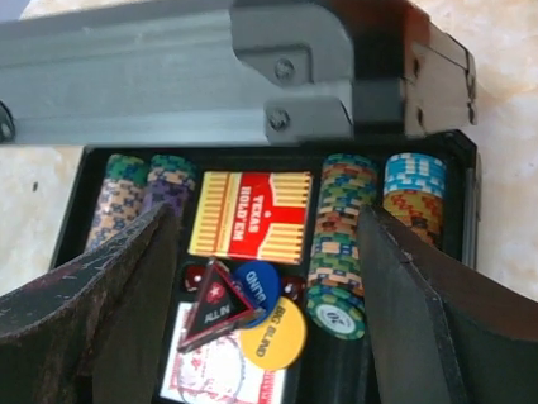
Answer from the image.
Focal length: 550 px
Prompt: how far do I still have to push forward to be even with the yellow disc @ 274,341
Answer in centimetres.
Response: About 4.9 cm, forward only.

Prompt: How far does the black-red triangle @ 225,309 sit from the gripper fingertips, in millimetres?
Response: Distance is 246 mm.

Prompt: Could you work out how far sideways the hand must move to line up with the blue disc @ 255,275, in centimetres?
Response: Just about 1.6 cm to the left.

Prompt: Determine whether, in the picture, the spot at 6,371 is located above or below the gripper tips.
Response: The spot at 6,371 appears below the gripper tips in the picture.

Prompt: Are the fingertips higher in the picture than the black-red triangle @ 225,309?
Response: Yes.

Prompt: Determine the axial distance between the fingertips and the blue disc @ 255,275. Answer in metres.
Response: Roughly 0.093 m ahead of the tips.

